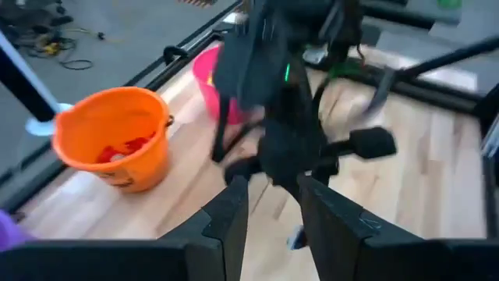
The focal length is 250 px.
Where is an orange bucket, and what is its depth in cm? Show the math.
Position in the image: (122, 114)
Edges: (108, 183), (113, 88)
Size in pixels = √((113 - 108)² + (183 - 88)²) = 95 px
Real size ≈ 16.2 cm
Depth = focal length · real size / size in pixels = 250 · 16.2 / 95 = 42.6 cm
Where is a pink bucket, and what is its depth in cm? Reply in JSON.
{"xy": [205, 62], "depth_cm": 54.3}
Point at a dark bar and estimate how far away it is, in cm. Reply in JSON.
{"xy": [486, 46], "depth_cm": 48.7}
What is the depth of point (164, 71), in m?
0.654
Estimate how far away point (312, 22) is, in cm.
24.5
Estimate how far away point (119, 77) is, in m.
1.977
